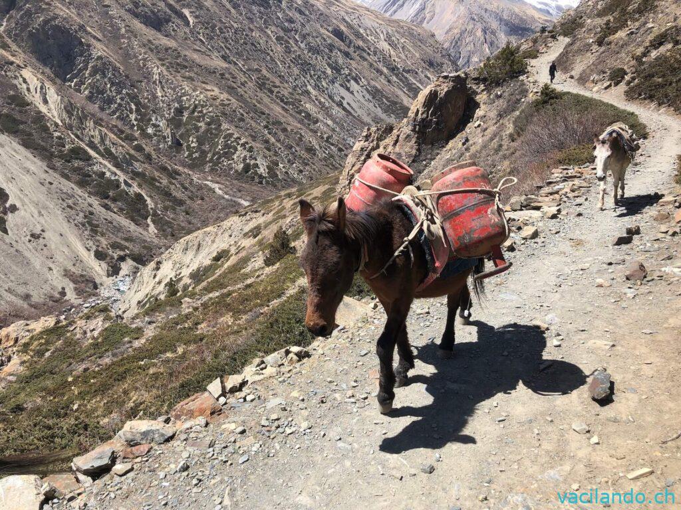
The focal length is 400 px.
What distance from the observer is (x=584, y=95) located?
23.9 m

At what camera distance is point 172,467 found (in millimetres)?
4852

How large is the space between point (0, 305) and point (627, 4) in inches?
2871

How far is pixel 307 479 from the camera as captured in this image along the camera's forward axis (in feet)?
14.1

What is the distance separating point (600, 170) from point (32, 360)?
31584 mm

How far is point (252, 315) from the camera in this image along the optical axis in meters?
13.5

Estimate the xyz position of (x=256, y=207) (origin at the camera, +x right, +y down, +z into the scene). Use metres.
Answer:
(-10.89, -6.15, 51.44)

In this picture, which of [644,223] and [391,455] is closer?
[391,455]

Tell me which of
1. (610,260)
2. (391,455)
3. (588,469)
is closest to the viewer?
(588,469)

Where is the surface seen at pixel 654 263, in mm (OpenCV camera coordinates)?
(5253, 139, 6645)

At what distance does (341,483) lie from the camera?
4145mm

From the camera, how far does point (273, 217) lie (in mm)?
42188

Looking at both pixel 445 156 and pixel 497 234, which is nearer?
pixel 497 234

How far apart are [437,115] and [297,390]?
91.0ft

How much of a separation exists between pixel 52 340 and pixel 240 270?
14297 millimetres

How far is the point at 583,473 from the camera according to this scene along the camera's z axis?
11.7 ft

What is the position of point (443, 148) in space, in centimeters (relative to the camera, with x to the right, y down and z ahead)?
(768, -797, 2969)

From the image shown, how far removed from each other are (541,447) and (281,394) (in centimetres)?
354

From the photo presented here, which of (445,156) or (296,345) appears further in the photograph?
(445,156)

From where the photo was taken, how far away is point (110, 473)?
4.98 meters

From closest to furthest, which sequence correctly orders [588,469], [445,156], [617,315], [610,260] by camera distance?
[588,469] < [617,315] < [610,260] < [445,156]

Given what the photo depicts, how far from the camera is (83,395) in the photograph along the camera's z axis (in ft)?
44.3

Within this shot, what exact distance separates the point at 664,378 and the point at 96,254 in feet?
235
